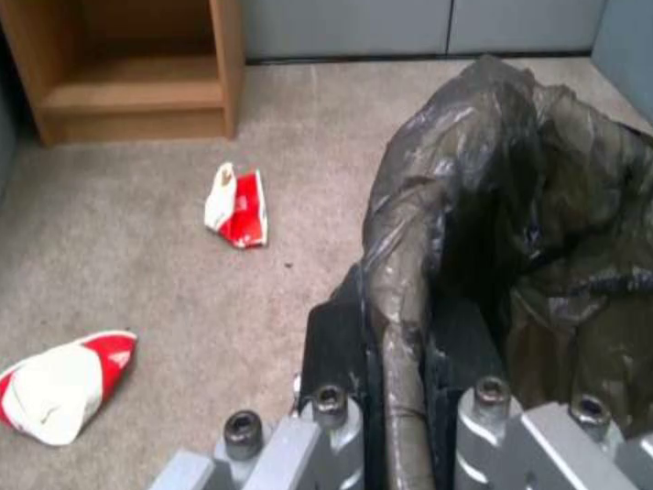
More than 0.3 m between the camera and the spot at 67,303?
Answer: yes
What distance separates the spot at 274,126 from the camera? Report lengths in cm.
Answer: around 104.5 cm
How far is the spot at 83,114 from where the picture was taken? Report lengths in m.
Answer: around 0.988 m
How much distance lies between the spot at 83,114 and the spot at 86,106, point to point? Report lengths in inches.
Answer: around 0.8 in
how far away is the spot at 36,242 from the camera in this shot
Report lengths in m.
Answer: around 0.780 m
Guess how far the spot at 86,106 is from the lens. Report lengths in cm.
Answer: around 97.4 cm
